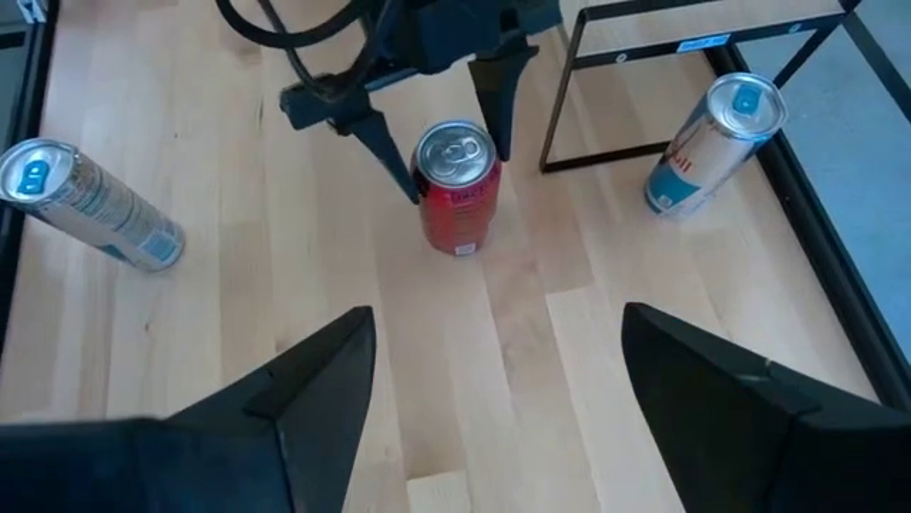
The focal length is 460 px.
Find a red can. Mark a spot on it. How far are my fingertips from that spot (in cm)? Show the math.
Where the fingertips would meet: at (498, 335), depth ≈ 10.9 cm
Red can: at (457, 166), depth ≈ 31.6 cm
Forward = object depth − fingertip depth = 31.6 − 10.9 = 20.7 cm
Right of the fingertips ≈ -0.8 cm
Down from the fingertips ≈ -8.0 cm
Straight-line distance = √(forward² + right² + down²) = √(20.7² + (-0.8)² + (-8.0)²) = 22.2 cm
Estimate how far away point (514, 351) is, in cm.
38.9
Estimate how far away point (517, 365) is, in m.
0.385
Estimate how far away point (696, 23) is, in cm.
32.4
